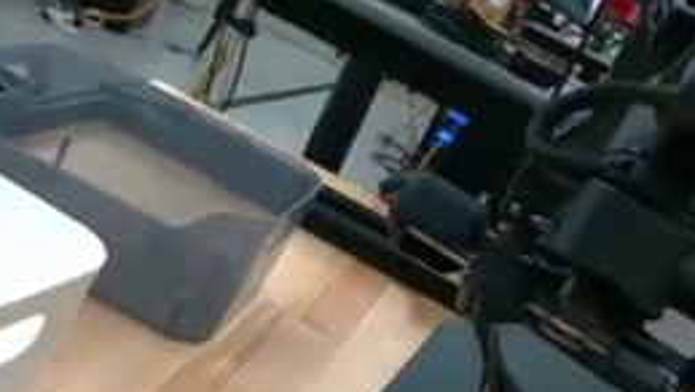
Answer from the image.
The z-distance from the camera to the spot at pixel (462, 221) is 37.5 centimetres.
The spot at pixel (1, 20) is at a depth of 382.5 centimetres.
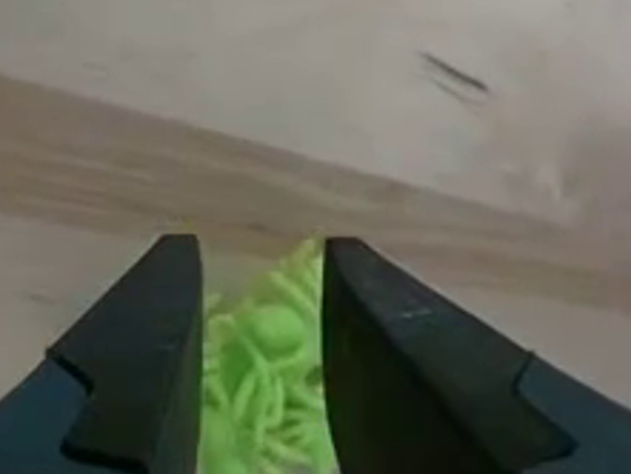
The z-distance from the camera to the spot at pixel (512, 241) is 15.7 centimetres.
The spot at pixel (335, 69) is at a depth of 14.0 centimetres.
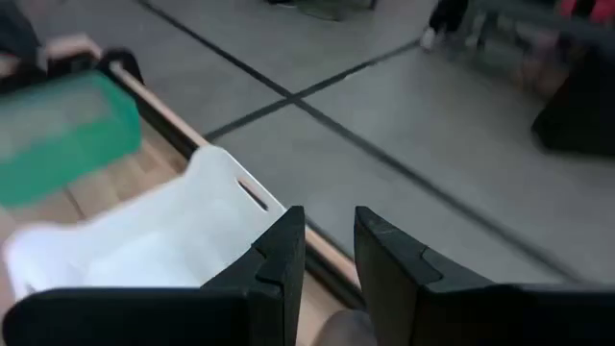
The z-distance from the camera to the spot at pixel (47, 22) is 256.9 centimetres.
The spot at pixel (436, 25) is at a depth of 248.0 centimetres.
